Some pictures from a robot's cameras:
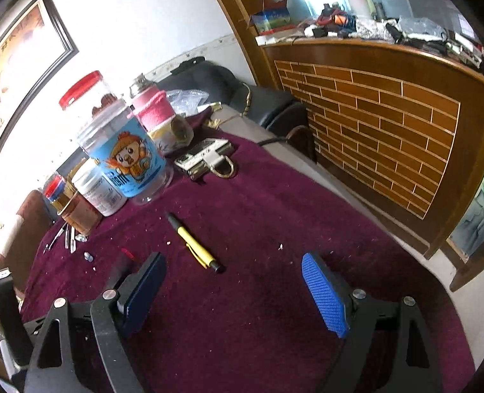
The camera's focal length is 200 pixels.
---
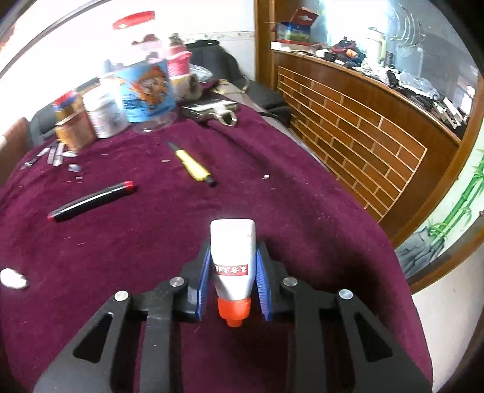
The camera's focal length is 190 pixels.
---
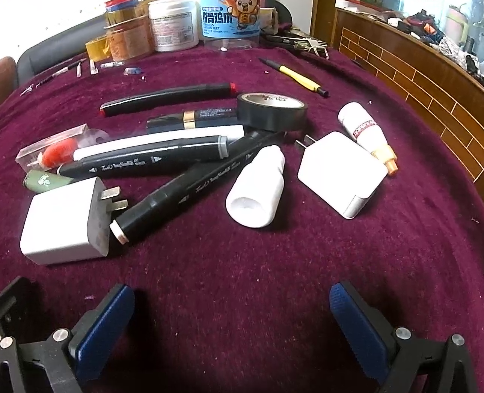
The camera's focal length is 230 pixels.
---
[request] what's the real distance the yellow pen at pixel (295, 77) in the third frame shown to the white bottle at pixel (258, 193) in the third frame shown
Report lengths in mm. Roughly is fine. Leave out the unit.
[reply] 211
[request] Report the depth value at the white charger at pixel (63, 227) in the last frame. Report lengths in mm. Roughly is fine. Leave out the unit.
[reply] 102
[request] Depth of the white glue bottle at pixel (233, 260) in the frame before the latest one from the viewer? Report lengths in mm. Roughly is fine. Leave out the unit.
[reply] 101
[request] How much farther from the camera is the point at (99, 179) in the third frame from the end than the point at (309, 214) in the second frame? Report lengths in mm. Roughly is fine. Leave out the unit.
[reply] 117
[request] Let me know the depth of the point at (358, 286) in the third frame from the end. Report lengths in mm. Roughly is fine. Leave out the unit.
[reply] 117
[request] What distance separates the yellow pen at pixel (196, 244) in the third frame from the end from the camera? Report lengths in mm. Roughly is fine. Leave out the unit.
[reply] 200
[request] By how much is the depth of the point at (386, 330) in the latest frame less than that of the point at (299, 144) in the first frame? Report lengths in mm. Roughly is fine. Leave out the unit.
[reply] 974
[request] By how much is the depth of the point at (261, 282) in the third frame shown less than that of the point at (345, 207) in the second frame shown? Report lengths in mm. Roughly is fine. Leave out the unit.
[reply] 57
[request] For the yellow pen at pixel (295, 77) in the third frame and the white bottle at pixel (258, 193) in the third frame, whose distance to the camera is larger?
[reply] yellow pen
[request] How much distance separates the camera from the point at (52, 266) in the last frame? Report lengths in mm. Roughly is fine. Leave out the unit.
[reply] 110
